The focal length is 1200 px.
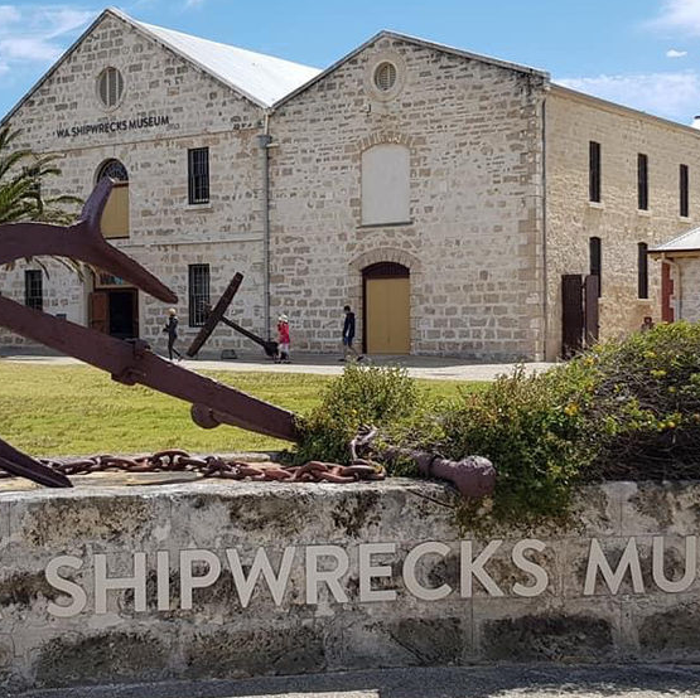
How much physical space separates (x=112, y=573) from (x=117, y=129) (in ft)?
103

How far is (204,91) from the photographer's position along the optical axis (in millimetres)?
33334

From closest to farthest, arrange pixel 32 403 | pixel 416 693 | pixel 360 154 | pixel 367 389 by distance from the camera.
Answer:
pixel 416 693
pixel 367 389
pixel 32 403
pixel 360 154

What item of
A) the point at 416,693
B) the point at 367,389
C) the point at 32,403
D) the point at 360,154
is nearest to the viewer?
the point at 416,693

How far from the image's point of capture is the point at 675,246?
28.1m

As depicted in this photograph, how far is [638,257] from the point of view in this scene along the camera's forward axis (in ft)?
109

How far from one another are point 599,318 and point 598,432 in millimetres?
26165

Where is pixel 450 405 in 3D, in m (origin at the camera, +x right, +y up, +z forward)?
(0.49, -0.27, 5.87)

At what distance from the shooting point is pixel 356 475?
5.31m

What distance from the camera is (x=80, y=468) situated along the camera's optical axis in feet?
19.8

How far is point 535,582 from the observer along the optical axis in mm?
5219

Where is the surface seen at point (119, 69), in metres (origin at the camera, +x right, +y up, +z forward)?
(-6.70, 8.12, 34.76)

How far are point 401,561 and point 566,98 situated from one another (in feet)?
84.6

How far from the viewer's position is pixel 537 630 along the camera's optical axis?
17.1ft

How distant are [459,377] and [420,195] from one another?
924 cm

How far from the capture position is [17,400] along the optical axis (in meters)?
15.3

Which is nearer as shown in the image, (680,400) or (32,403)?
(680,400)

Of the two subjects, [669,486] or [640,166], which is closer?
[669,486]

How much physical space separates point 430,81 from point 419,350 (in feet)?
21.9

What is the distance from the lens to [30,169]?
31.1m

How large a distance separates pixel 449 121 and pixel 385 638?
25.3 metres

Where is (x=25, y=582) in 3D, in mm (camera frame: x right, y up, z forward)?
(-1316, -950, 4878)
